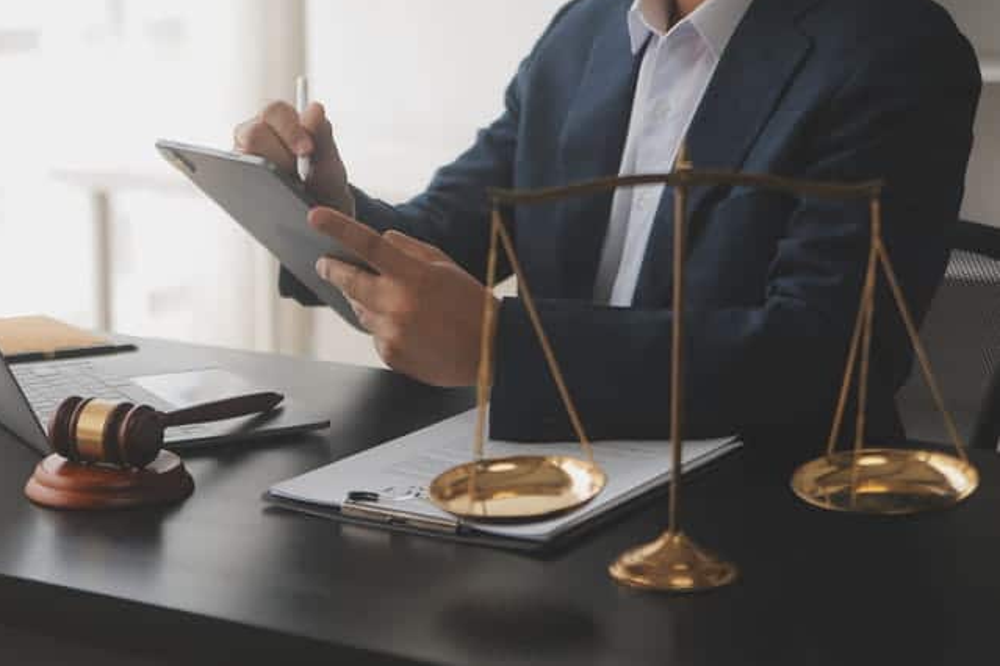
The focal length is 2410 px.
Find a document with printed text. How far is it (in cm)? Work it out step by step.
Pixel: (453, 447)
Edges: (269, 490), (739, 443)
Apparent span = √((739 - 269)² + (490 - 443)²) = 472 px
Physical span ≈ 31.1 cm
Distance from the camera = focal length × physical span / apparent span = 2410 × 31.1 / 472 = 158.8 cm
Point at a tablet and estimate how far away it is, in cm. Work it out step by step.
Pixel: (266, 211)
Edges: (160, 139), (362, 327)
Apparent span = √((362 - 160)² + (327 - 139)²) = 276 px
Physical span ≈ 20.9 cm
Distance from the camera = focal length × physical span / apparent span = 2410 × 20.9 / 276 = 182.5 cm
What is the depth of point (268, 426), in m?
1.712
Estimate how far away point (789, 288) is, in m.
1.754
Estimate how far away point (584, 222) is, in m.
2.039
